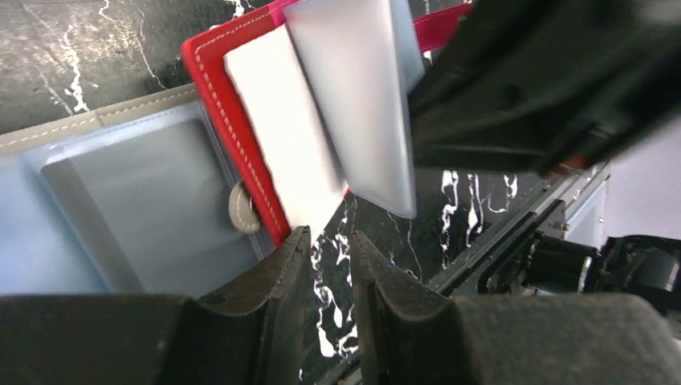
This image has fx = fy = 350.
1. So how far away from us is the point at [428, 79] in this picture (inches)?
about 5.3 inches
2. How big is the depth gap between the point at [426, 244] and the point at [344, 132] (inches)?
about 4.7 inches
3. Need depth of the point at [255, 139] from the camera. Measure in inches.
about 5.0 inches
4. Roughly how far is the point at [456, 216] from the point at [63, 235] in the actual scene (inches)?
about 10.6 inches
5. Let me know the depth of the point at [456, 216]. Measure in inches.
about 11.8 inches
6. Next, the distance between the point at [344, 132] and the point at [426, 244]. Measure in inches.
about 6.1 inches
